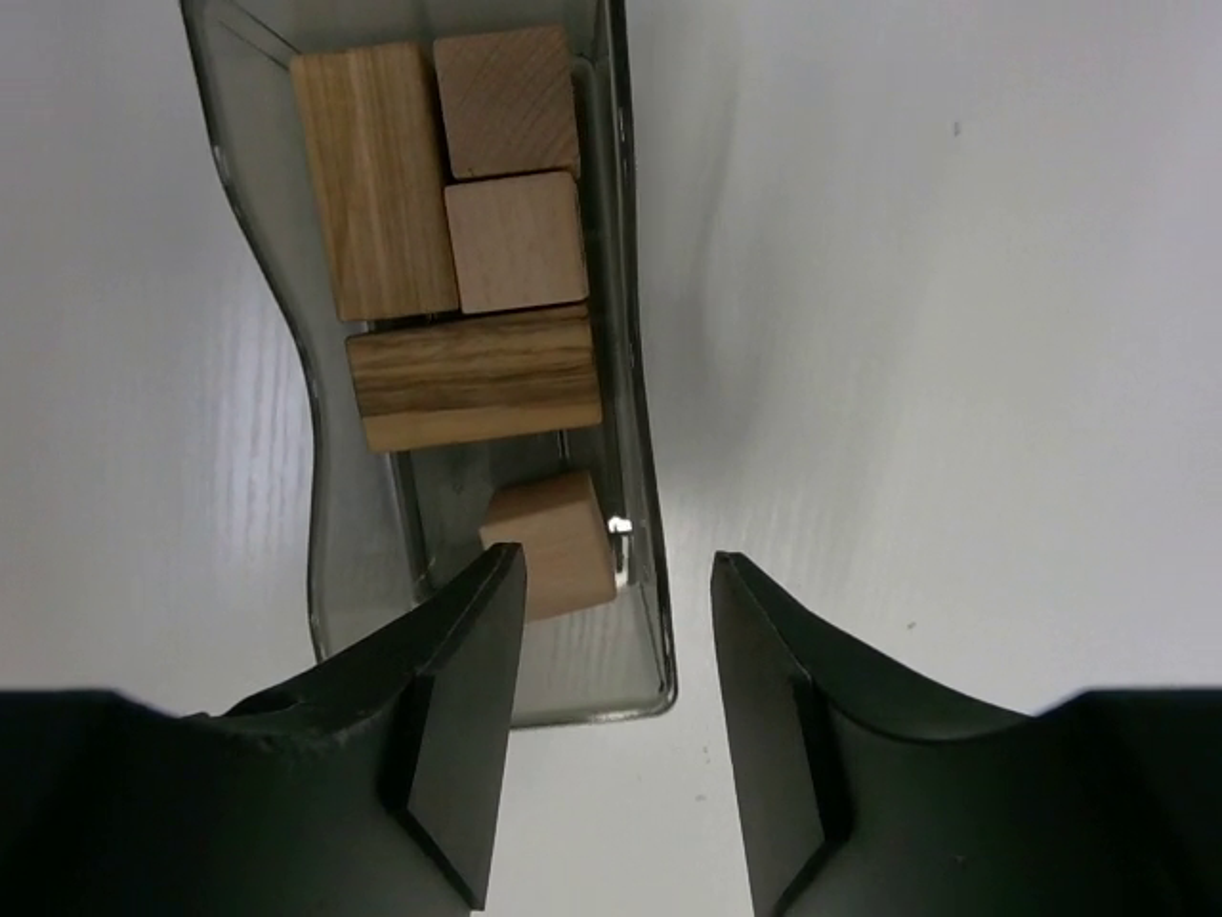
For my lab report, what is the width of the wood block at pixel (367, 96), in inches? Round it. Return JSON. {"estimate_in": 1}
